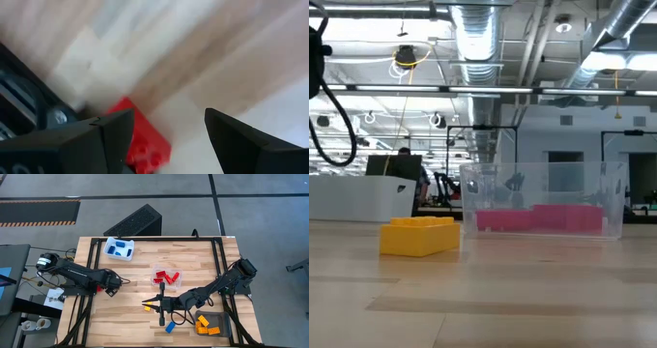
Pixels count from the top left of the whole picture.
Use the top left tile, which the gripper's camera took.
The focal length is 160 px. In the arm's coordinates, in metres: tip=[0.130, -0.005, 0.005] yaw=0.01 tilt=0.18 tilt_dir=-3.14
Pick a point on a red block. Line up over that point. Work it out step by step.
Red block: at (144, 142)
Where the gripper would land: (172, 103)
Offset right in the image ≈ -0.021 m
Offset up in the image ≈ -0.028 m
Image right, in the arm's axes = (cos(yaw), sin(yaw)) = (cos(0.01), sin(0.01)) = (1.000, 0.010)
Image up, in the arm's axes = (-sin(yaw), cos(yaw)) = (-0.010, 1.000)
Move = offset right * image right + offset up * image up = -0.021 * (1.000, 0.010) + (-0.028) * (-0.010, 1.000) = (-0.021, -0.028) m
Goal = tip + move = (0.130, -0.005) + (-0.021, -0.028) = (0.109, -0.033) m
Distance to move = sqrt((-0.021)^2 + (-0.028)^2) = 0.035 m
Lined up before the move (within 0.02 m)? 0.035 >= 0.02, so no
